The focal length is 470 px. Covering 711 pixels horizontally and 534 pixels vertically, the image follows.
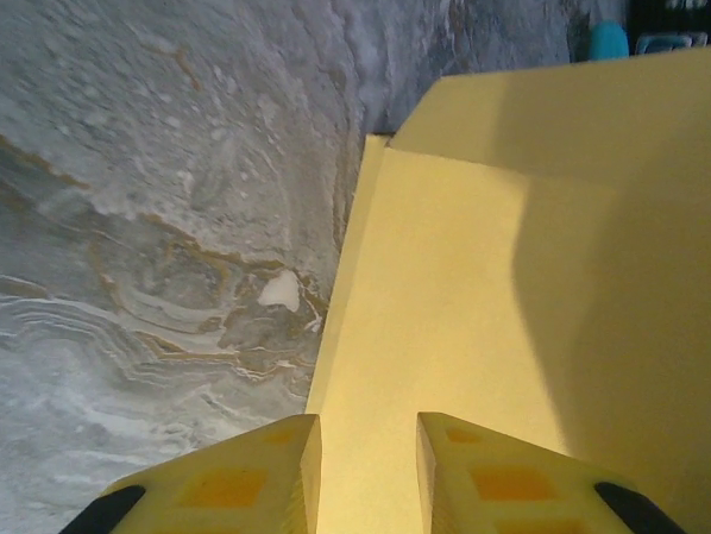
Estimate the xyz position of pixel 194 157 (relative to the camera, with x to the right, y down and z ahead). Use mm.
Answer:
(-55, -38, 160)

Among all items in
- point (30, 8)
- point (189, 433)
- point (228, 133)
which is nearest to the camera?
point (30, 8)

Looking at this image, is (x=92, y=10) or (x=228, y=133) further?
(x=228, y=133)

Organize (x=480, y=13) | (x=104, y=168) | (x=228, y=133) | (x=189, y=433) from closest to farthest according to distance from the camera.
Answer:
(x=104, y=168) < (x=228, y=133) < (x=189, y=433) < (x=480, y=13)

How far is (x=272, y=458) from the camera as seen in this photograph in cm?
7.1

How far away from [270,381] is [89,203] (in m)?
0.110

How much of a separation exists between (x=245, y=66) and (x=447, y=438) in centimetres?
14.0

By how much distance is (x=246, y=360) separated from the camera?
0.666 ft

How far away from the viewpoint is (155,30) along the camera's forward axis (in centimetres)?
14.0

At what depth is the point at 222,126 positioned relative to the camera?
16.3 centimetres

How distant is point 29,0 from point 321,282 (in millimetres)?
141

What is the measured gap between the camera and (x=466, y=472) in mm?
66

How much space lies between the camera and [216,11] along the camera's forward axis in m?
0.149

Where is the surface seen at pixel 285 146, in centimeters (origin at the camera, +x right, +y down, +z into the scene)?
(-2.7, -4.7, 18.1)

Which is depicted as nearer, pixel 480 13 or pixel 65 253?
pixel 65 253

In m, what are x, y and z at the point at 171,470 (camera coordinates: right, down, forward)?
(-0.027, 0.030, 0.069)

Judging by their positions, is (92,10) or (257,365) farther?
(257,365)

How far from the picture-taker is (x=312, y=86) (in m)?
0.180

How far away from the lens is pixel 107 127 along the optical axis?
141 millimetres

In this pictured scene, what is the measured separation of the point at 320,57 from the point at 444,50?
7.1 cm

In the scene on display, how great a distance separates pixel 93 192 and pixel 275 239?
0.069 m

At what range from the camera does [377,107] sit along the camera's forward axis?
204 mm
